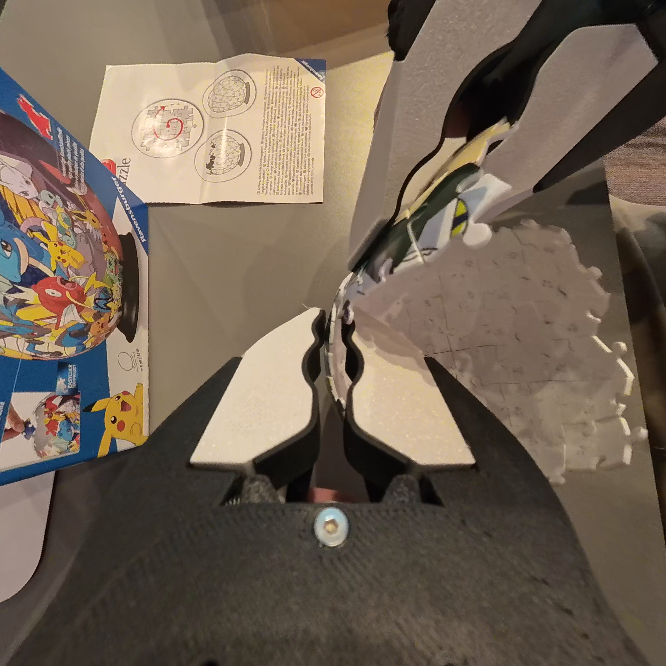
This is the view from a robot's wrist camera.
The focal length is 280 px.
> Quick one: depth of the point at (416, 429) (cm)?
7.0cm
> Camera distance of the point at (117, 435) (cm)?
17.1cm
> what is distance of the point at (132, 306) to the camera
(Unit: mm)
199mm
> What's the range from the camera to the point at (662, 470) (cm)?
20.8cm
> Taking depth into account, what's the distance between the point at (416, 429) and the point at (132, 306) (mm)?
213mm
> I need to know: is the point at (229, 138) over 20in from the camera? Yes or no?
No
